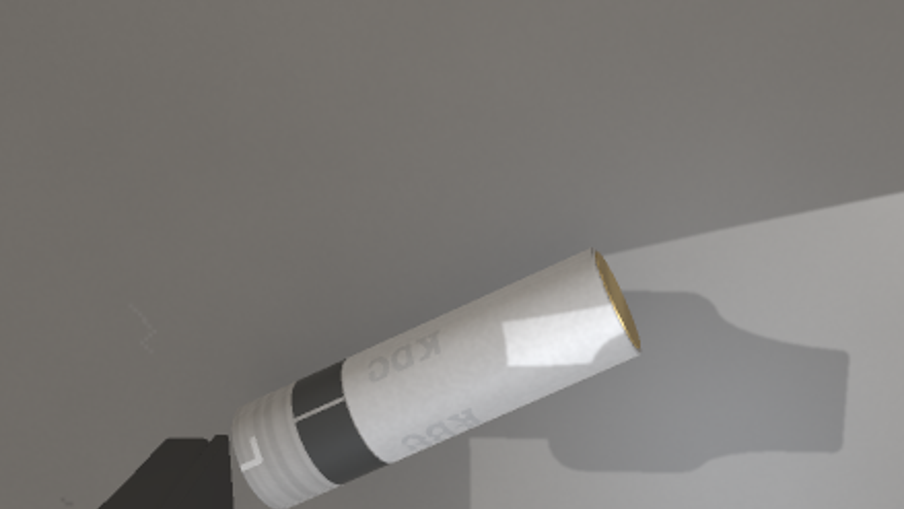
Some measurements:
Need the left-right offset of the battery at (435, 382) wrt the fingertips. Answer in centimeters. left 1.8 centimeters
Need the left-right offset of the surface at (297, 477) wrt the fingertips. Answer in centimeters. left 3.5 centimeters
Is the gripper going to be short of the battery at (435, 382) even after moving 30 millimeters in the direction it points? no
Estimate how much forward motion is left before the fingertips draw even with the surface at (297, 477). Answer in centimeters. 1.2 centimeters
